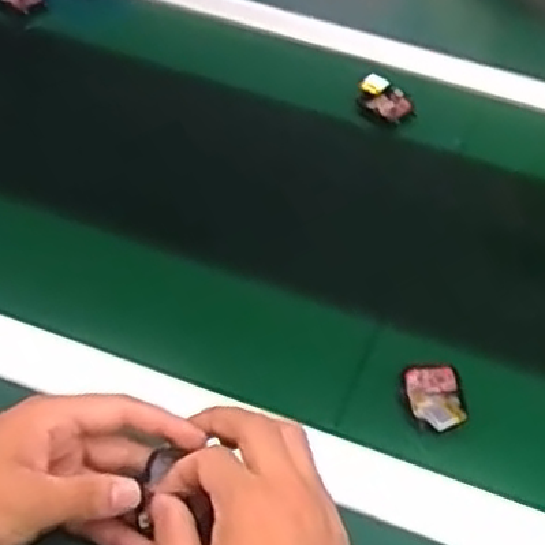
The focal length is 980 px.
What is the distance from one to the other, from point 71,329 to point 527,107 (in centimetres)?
43.2

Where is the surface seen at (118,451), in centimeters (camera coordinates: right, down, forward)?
(-7.7, 8.9, 50.5)

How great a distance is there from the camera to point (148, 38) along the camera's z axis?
887mm

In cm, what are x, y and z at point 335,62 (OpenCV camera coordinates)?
(5.4, -18.3, 83.7)

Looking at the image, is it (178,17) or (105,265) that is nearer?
(105,265)

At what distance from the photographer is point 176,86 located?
0.891 meters

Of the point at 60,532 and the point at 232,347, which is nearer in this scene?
the point at 60,532

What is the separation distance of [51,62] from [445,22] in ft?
1.318

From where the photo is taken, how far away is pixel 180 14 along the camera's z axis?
90.5cm

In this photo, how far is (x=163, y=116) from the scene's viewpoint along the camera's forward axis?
0.935 metres

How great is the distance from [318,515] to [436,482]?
0.381 ft

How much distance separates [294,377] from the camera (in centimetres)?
59.0

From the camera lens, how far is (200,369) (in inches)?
23.33

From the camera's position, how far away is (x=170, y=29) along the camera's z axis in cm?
89.1

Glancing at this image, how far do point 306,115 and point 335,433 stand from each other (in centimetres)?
35.1

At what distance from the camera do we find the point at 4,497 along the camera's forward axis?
464mm

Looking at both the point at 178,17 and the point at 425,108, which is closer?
the point at 425,108

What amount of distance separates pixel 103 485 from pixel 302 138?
1.472 ft

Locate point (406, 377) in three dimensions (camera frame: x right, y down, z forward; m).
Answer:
(0.083, 0.065, 0.602)

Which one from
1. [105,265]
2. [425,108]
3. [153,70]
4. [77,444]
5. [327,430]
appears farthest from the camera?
[153,70]

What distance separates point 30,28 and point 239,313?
437mm

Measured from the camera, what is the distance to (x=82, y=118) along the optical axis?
98.1 cm

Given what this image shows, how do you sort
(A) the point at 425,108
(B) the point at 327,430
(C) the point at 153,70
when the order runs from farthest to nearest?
(C) the point at 153,70
(A) the point at 425,108
(B) the point at 327,430
